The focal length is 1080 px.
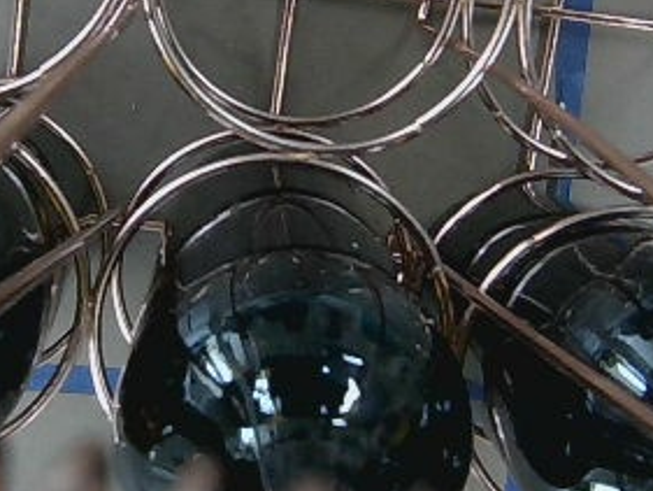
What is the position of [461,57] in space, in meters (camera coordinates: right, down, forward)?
(0.045, -0.063, 0.360)

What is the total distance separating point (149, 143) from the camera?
0.36 meters

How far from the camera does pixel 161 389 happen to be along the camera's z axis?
8.06 inches

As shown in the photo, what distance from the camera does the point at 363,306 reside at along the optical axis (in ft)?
0.67

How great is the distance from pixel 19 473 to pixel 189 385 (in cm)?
20.4

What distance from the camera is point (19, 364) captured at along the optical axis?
8.32 inches

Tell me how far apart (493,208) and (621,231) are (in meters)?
0.10

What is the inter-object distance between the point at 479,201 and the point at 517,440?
11.3 cm

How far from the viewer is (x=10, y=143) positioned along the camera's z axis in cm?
22.5

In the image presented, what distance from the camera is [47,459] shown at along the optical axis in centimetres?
37.7

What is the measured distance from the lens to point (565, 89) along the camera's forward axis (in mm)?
368

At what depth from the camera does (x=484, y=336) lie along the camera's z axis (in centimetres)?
26.3

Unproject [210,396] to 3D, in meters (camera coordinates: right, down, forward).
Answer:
(-0.021, 0.027, 0.195)

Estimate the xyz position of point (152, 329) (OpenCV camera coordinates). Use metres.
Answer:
(-0.035, 0.017, 0.216)

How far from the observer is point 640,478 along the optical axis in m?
0.21
